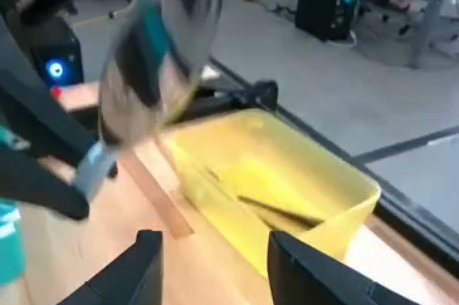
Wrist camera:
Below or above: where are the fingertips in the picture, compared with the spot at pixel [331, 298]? above
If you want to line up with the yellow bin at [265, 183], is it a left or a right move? right
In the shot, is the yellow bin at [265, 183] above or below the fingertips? above
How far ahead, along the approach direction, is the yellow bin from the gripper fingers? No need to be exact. approx. 35 cm
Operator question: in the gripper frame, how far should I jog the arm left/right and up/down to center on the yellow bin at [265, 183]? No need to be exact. right 8 cm, down 11 cm
